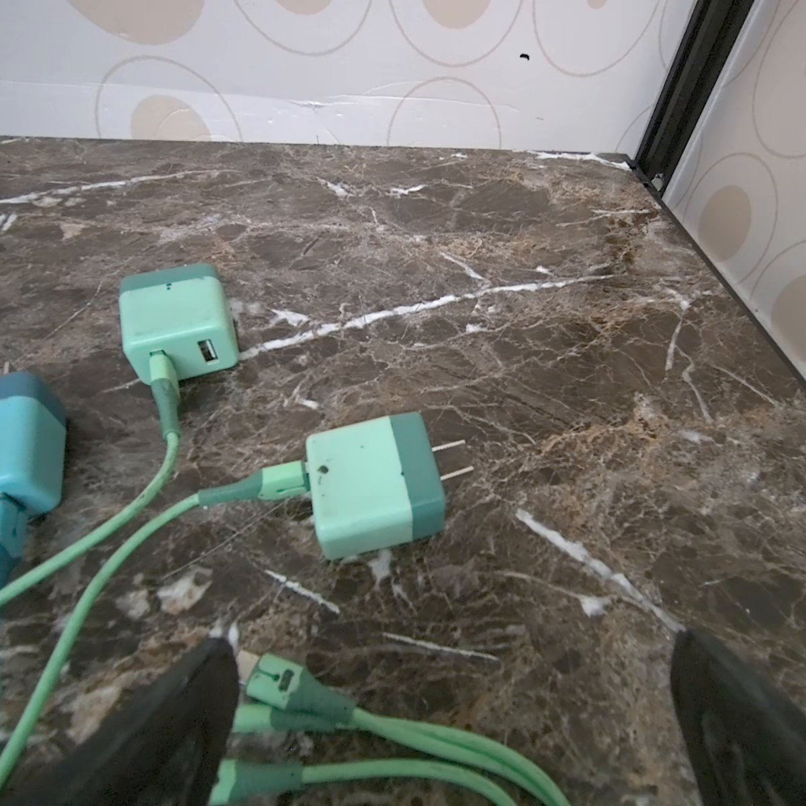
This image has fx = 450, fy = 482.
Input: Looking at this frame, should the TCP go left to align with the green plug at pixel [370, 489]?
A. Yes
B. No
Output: A
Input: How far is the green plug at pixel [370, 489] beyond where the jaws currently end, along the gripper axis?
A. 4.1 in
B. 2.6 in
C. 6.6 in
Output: B
